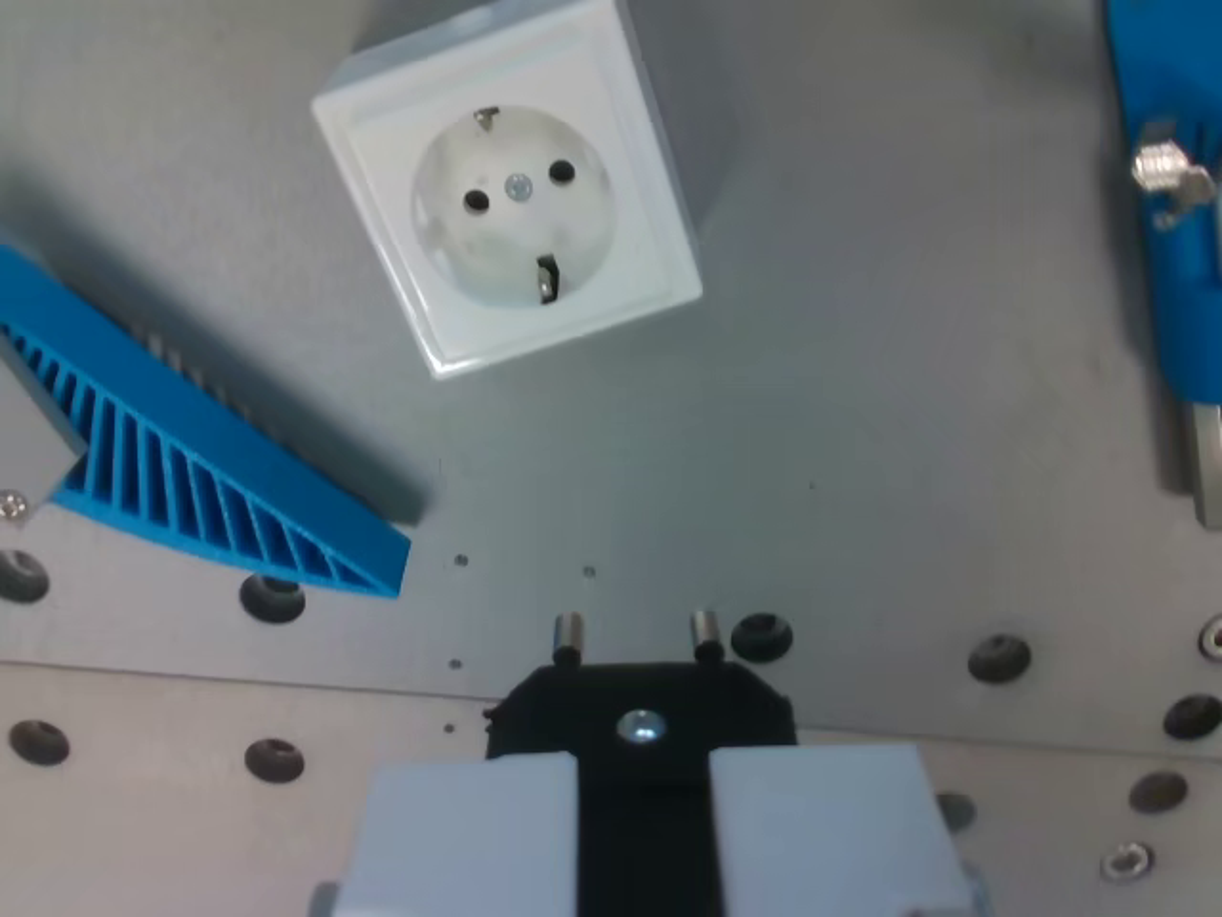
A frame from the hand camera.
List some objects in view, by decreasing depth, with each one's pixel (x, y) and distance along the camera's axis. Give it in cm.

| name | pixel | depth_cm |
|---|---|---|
| blue ribbed plastic part | [167, 463] | 27.2 |
| white power socket | [508, 167] | 23.9 |

